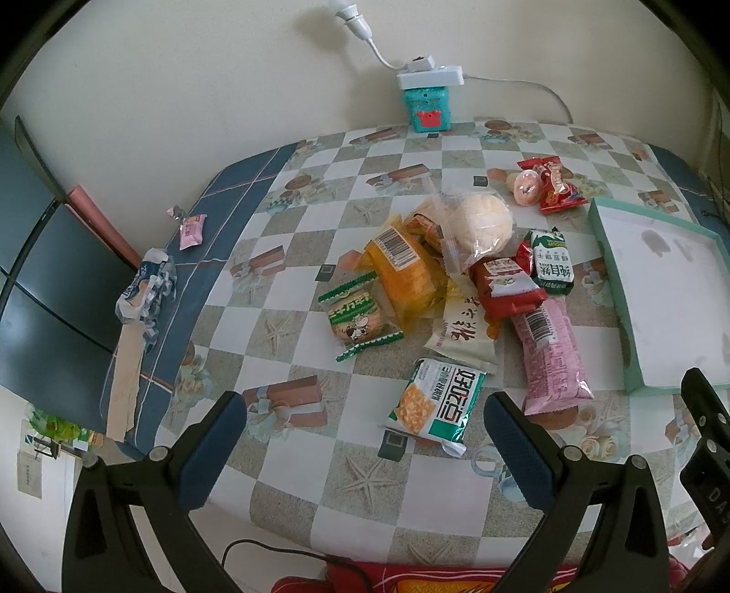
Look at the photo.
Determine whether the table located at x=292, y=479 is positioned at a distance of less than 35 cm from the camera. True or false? True
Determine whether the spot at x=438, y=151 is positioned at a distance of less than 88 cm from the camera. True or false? True
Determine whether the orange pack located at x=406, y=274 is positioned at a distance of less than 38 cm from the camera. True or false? True
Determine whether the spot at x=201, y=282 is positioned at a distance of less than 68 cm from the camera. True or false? True
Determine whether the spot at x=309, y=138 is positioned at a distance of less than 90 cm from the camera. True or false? True
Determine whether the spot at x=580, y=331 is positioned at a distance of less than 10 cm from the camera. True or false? False
